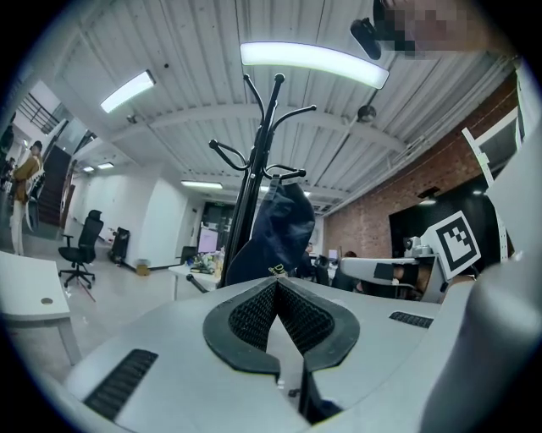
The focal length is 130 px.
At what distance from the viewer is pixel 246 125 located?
1.776 m

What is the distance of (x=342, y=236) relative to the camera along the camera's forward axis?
3329 mm

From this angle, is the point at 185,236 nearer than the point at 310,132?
No

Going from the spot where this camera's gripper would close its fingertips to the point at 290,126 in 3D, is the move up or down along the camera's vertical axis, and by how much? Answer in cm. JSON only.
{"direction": "up", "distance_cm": 142.4}

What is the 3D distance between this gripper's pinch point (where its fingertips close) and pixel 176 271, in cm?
164.1

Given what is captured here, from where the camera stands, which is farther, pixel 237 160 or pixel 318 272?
pixel 237 160

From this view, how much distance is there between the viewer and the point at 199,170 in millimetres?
3219

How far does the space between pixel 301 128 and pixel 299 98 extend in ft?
1.650

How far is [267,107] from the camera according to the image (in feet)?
4.571

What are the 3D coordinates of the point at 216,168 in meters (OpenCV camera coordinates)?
(-1.509, -1.238, 3.099)

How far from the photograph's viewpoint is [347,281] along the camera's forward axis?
4.638 feet

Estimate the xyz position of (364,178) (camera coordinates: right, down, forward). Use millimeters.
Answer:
(2174, -879, 2628)

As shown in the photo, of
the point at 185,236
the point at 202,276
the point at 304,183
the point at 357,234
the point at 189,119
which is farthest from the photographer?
the point at 185,236

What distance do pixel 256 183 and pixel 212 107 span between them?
1.983 m

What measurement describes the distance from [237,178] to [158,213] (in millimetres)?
2369

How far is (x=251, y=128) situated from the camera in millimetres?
1838

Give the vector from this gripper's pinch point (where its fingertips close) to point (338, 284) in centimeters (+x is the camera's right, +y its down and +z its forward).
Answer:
(86.3, 88.2, 138.6)

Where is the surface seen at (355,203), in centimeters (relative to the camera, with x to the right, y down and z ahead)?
(209.1, -31.1, 295.3)

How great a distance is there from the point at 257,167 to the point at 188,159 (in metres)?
3.435

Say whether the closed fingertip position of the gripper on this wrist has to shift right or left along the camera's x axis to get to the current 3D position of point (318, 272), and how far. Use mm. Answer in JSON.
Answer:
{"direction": "right", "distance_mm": 612}

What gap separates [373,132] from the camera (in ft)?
4.526

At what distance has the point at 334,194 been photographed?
11.073 feet

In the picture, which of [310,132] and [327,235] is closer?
[310,132]

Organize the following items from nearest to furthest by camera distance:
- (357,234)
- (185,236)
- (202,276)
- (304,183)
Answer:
(202,276)
(357,234)
(304,183)
(185,236)

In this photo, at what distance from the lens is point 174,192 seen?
321.0 cm

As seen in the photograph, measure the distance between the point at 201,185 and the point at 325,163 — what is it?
301.7cm

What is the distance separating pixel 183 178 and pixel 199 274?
11.368 ft
